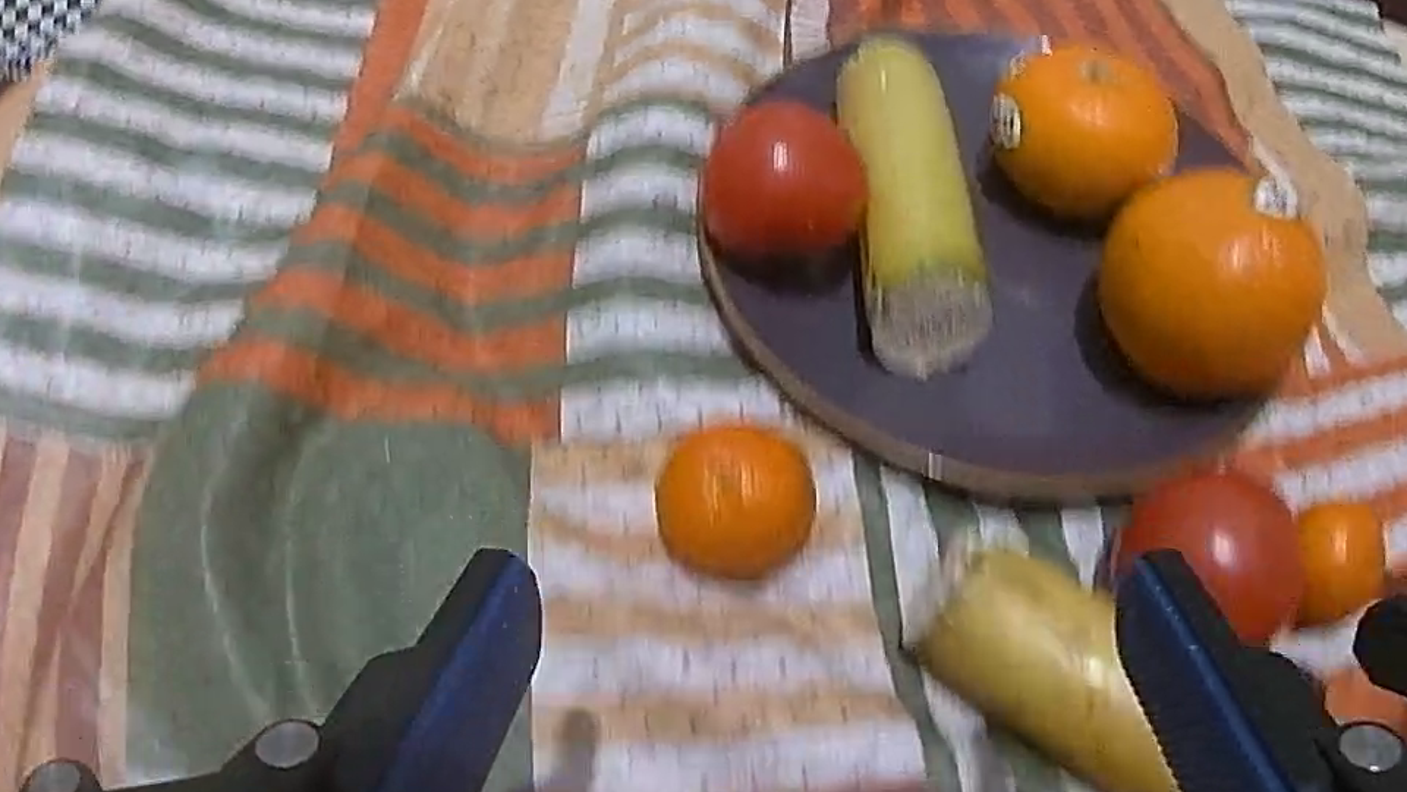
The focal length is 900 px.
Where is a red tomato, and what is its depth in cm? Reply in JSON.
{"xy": [784, 188], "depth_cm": 23.7}
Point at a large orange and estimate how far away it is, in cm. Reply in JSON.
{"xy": [1208, 282], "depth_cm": 21.9}
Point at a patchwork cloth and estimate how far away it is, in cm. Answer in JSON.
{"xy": [312, 288], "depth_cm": 21.6}
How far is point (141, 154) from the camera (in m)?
0.237
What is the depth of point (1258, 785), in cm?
7.0
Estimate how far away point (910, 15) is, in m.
0.360
